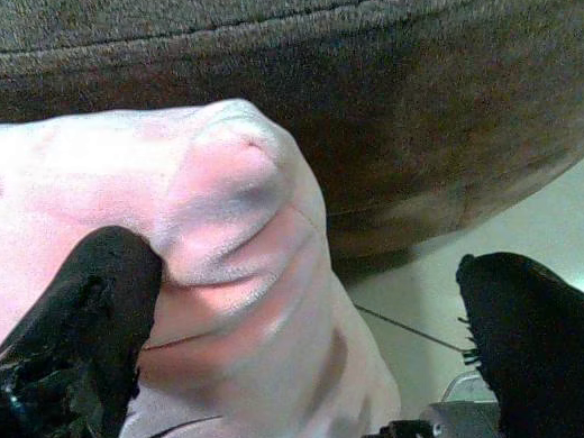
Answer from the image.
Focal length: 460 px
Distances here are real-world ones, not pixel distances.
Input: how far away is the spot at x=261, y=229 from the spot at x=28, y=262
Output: 5.9 cm.
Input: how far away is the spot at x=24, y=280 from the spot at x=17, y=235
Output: 1.1 cm.
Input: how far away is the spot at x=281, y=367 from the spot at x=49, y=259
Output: 6.6 cm.
